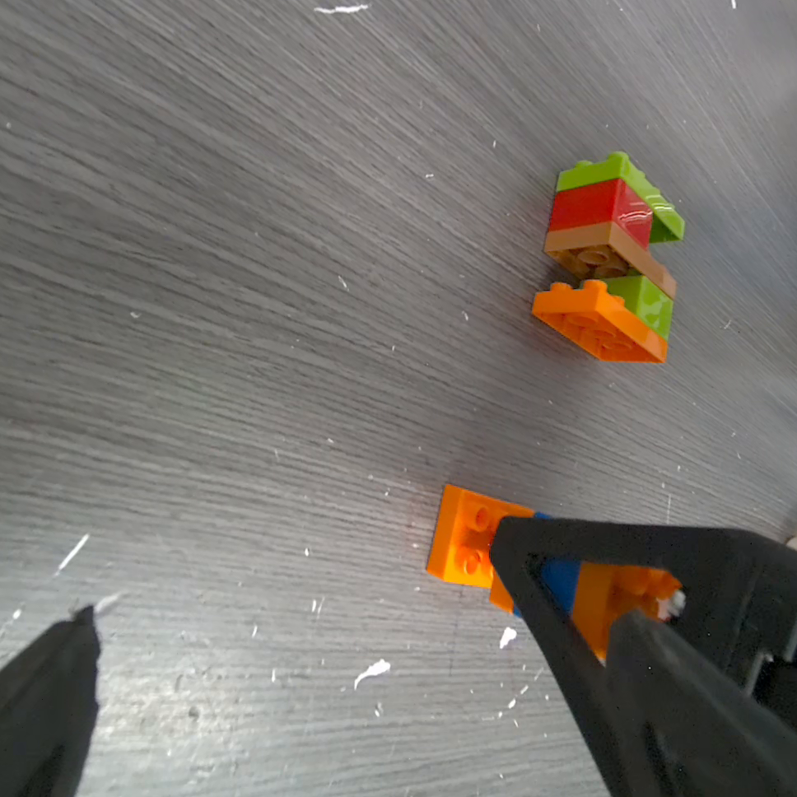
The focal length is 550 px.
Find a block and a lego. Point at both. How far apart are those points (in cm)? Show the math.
Block: at (584, 313), depth ≈ 23.3 cm
Lego: at (634, 289), depth ≈ 24.6 cm
Gap across the image ≈ 3.0 cm
Depth gap = 24.6 - 23.3 = 1.3 cm
Total distance = √(gap across the image² + depth gap²) = √(3.0² + 1.3²) = 3.3 cm
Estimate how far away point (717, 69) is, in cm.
37.9
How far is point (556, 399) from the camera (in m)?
0.261
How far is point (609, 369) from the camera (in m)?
0.289
